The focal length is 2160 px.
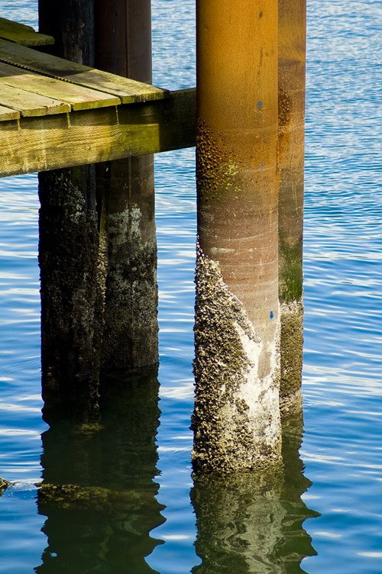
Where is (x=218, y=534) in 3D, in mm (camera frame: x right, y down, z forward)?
(155, 1421, 12406)

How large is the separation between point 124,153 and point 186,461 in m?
2.72

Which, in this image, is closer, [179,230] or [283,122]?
[283,122]

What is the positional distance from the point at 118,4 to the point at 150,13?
3.05 ft

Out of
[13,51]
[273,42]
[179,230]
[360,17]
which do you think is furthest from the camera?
[360,17]

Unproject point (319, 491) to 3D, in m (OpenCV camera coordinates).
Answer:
(0.82, 1.30, 13.76)

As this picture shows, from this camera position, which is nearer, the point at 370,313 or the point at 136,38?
the point at 136,38

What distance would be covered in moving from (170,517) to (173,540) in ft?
1.86

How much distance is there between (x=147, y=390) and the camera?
16.6 m

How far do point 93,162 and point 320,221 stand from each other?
580 inches

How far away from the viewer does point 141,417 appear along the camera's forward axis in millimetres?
15992

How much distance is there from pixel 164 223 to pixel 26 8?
28.3 metres

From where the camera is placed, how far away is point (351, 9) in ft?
174

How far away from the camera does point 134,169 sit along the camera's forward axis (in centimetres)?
1563

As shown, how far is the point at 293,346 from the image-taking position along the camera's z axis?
14.3 m

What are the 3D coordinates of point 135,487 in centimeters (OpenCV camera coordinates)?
(-35, 127, 1370)

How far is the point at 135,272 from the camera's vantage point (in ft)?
52.2

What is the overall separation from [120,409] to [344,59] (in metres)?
29.2

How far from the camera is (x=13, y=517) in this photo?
12852 mm

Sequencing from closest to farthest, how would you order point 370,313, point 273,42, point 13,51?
point 273,42 → point 13,51 → point 370,313

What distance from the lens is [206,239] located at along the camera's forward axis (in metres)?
11.9

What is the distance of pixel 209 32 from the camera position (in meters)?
11.5
